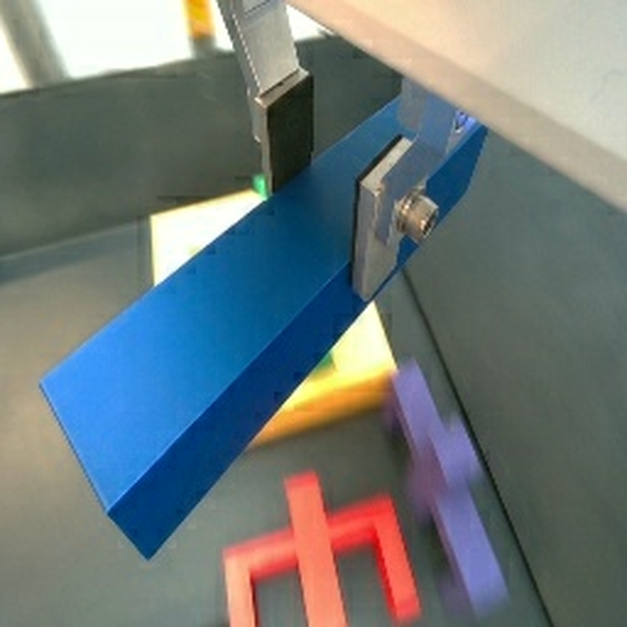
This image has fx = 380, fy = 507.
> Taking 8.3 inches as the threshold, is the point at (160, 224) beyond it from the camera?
Yes.
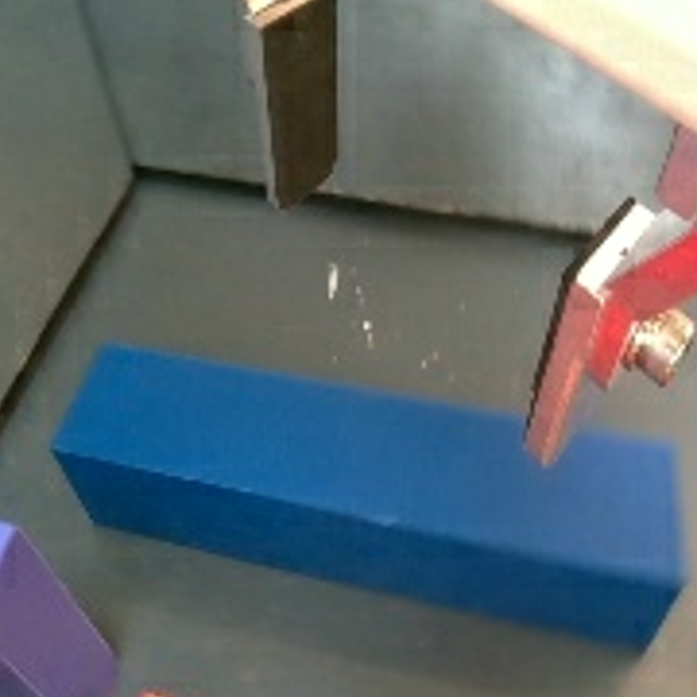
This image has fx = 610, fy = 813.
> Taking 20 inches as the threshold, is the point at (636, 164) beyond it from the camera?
No.
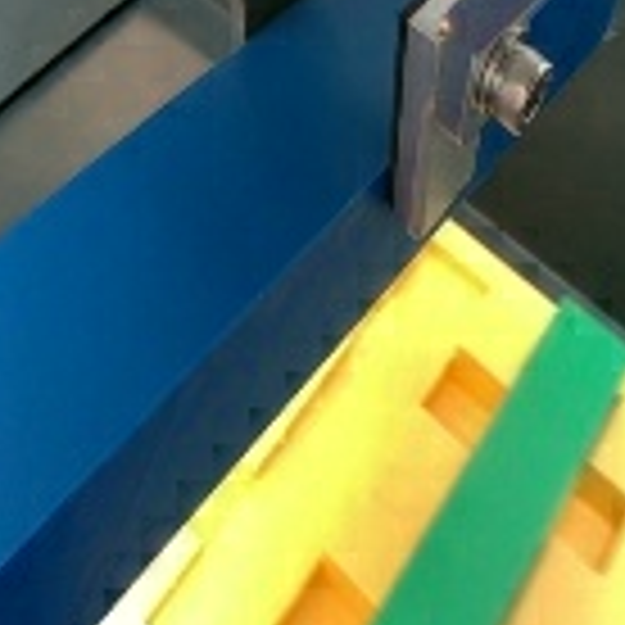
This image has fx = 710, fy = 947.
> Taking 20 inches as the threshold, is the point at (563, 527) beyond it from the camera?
No.
